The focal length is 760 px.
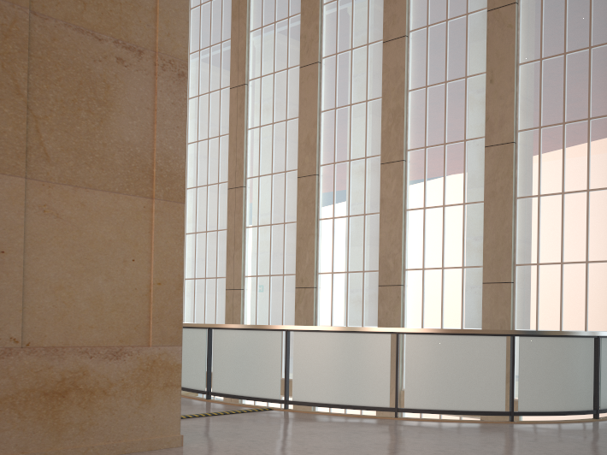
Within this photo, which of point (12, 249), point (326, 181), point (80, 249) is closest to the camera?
point (12, 249)

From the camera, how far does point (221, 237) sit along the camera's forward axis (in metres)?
26.8

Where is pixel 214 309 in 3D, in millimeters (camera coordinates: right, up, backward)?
(-3175, -2894, -26672)

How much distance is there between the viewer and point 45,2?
9.74 meters

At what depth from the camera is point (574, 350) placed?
1478 cm

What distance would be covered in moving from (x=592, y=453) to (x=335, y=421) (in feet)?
15.5

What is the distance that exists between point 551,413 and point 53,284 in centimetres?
980

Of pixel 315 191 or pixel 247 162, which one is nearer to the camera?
pixel 315 191

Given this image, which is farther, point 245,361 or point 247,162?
point 247,162

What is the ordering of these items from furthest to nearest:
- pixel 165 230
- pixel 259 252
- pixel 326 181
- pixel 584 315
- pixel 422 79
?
pixel 259 252 > pixel 326 181 > pixel 422 79 > pixel 584 315 > pixel 165 230

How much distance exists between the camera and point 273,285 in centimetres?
2480

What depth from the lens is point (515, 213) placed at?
19.2 m

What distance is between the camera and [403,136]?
2171cm

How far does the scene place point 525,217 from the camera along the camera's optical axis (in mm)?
19080

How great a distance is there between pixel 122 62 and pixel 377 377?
7.68m

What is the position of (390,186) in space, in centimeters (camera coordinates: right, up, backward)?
(246, 115, -2183)

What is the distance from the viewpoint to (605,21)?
18.3 m

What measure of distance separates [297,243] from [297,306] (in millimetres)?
2006

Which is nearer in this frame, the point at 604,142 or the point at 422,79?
the point at 604,142

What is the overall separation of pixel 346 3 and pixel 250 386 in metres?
13.0

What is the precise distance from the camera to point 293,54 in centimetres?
2526

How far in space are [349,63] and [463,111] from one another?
14.8 feet

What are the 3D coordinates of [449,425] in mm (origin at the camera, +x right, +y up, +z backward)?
(2675, -3616, -13620)
